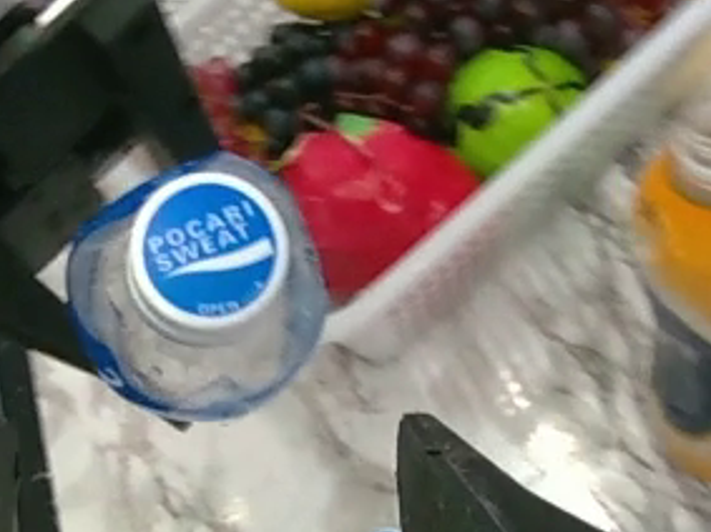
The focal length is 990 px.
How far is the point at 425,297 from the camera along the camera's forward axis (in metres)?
0.50

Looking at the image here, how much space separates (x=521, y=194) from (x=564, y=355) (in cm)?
8.8

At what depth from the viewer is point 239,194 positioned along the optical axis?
7.05 inches

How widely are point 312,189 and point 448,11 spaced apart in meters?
0.13

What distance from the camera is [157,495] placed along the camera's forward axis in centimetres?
54.6

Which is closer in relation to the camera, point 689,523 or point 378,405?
point 689,523

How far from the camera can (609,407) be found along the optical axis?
1.631ft

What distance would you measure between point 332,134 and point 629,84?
147 millimetres

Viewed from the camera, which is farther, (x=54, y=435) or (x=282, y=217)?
(x=54, y=435)

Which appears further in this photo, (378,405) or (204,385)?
(378,405)

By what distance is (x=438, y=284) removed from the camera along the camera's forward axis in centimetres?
50.3

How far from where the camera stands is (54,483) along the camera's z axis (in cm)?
57.1

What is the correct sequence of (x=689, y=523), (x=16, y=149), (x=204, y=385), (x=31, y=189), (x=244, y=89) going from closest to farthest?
(x=204, y=385), (x=16, y=149), (x=31, y=189), (x=689, y=523), (x=244, y=89)

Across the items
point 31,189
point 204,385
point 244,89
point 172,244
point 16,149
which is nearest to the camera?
point 172,244

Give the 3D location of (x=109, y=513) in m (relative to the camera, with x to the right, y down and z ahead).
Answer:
(-0.141, 0.142, 0.548)

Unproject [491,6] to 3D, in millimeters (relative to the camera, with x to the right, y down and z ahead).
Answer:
(70, -136, 534)

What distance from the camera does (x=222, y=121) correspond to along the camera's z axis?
1.899 ft

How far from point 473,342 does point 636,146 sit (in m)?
0.15

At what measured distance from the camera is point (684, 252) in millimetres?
328

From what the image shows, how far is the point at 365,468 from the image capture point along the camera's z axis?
0.52m

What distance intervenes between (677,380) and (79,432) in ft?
1.16

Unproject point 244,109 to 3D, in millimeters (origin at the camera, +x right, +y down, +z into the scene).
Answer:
(-65, -91, 574)

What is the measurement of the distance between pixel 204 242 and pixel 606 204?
42.0cm
